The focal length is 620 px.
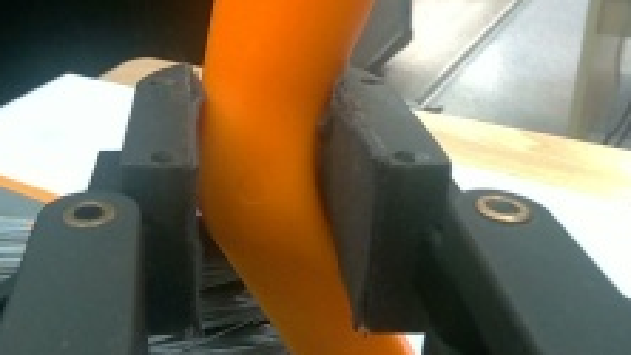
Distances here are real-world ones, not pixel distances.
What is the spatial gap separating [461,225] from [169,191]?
0.111ft

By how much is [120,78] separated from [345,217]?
2.057 ft

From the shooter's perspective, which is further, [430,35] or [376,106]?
[430,35]

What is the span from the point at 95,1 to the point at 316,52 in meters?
1.49

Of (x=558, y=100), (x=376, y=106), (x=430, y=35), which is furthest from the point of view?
(x=430, y=35)

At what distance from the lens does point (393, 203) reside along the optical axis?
7.8 centimetres

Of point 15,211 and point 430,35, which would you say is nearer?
point 15,211

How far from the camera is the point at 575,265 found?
68mm

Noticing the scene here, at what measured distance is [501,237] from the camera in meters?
0.07

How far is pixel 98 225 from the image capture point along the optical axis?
2.63 inches

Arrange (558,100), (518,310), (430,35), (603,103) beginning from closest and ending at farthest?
(518,310) → (603,103) → (558,100) → (430,35)

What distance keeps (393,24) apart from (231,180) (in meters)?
2.08

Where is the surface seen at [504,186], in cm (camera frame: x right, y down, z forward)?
(12.3, 0.4, 44.0)

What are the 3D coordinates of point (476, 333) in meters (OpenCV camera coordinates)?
(0.017, 0.016, 0.071)

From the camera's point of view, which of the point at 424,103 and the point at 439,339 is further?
the point at 424,103

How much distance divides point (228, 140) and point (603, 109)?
1650 millimetres

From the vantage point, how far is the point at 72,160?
49.0 centimetres

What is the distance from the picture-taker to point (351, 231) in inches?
3.45

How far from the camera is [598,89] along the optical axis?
5.123ft

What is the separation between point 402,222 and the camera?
0.262 feet

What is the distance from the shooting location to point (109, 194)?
72 mm

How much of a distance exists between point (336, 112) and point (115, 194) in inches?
1.38

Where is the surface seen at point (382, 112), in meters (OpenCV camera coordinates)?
(0.009, -0.009, 0.089)
